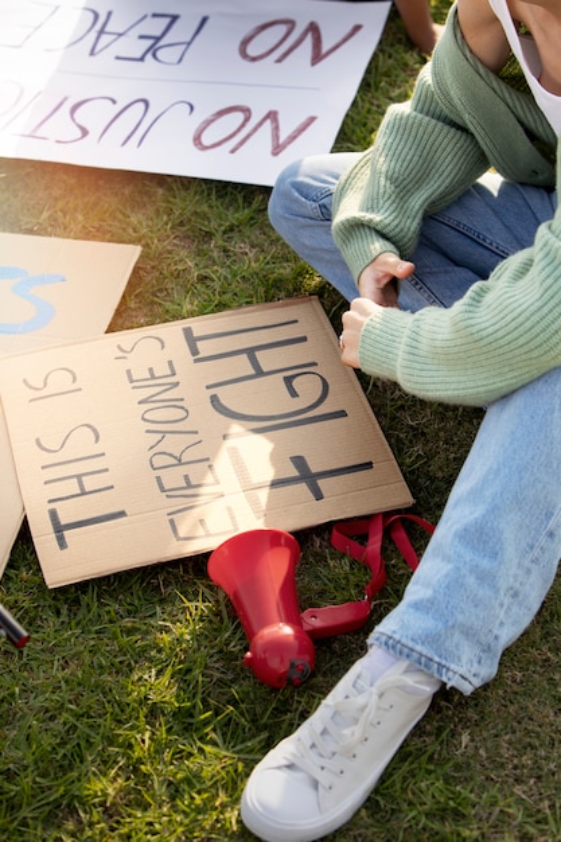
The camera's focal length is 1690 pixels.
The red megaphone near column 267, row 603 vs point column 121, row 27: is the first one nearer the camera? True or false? True
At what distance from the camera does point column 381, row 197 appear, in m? 2.244 m
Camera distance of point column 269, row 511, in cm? 225.2 cm
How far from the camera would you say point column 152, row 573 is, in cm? 223.9 cm
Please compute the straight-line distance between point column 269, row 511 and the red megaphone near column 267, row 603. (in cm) 18.7 cm
